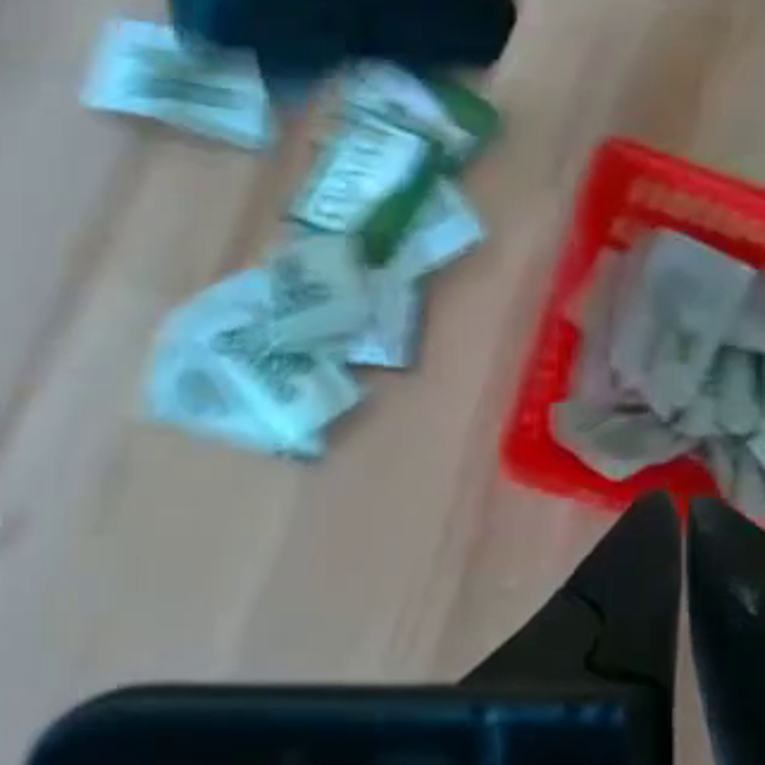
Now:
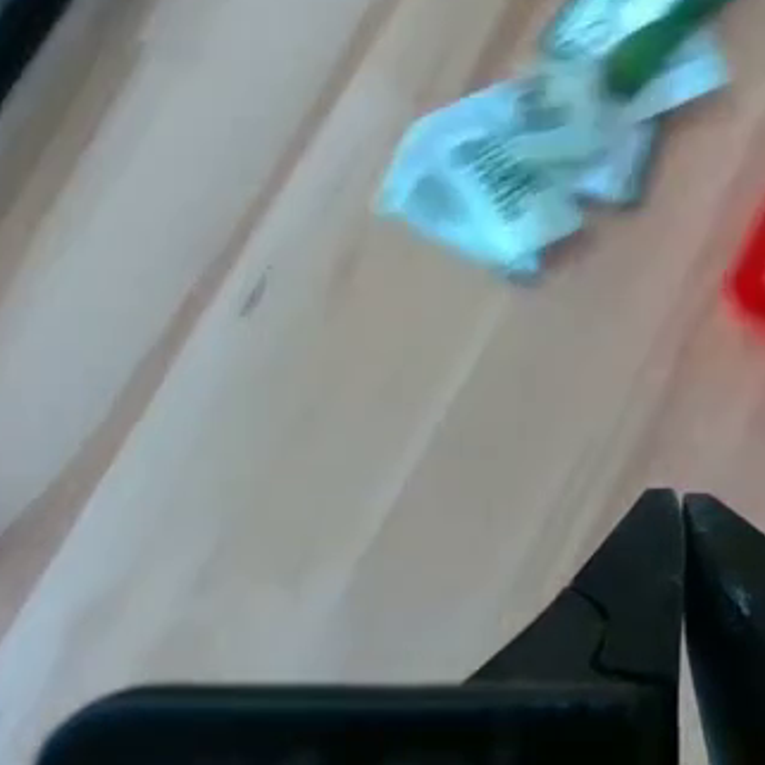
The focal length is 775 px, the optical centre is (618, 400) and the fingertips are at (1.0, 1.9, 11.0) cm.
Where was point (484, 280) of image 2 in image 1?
[267, 465]
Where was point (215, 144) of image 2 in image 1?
out of view
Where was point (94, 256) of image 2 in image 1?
out of view
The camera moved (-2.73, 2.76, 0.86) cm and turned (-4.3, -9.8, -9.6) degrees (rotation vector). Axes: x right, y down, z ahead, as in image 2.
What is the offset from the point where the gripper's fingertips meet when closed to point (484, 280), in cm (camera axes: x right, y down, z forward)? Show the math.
In image 1: (267, 465)
Lens distortion: small
Corrected for the turn = (267, 465) rotated by (4.3, 9.8, 9.6) degrees = (416, 360)
Parallax in y = 360 - 280 = 80 px
Pixels from centre = 360 - 400 = -40 px
Depth = (focal length * move down - pixels from centre * move ahead) / parallax = (775 * 2.76 - (-40) * 0.86) / 80 = (2139 - (-34.4)) / 80 = 2173.4 / 80 = 27.2 cm
Right of the camera = (x - centre x) * depth / focal length = (484 - 618) * 27.2 / 775 = -4.7 cm
Down from the camera = (y - centre y) * depth / focal length = (280 - 400) * 27.2 / 775 = -4.2 cm
From the fingertips = (right, down, depth) - fingertips = (-4.7, -4.2, 27.2) - (1.0, 1.9, 11.0) = (-5.7, -6.1, 16.2) cm
Between the fingers? no
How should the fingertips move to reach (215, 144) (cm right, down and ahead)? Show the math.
In image 1: out of view, so can't triangulate
Depth by eye ~ 26.6 cm
Right of the camera ~ -14.0 cm
Down from the camera ~ -8.9 cm
From the fingertips = (right, down, depth) - fingertips = (-14.0, -8.9, 26.6) - (1.0, 1.9, 11.0) = (-15.0, -10.8, 15.6) cm
Between the fingers? no
